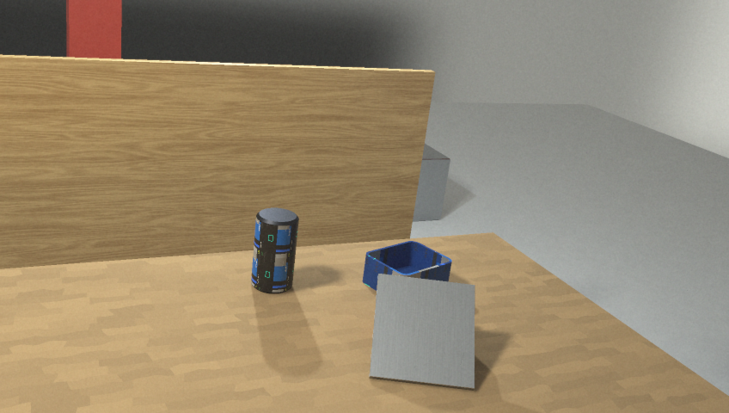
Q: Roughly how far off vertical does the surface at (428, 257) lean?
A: ~0°
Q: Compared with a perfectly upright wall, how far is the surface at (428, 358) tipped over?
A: ~56°
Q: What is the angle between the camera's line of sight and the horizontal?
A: ~20°
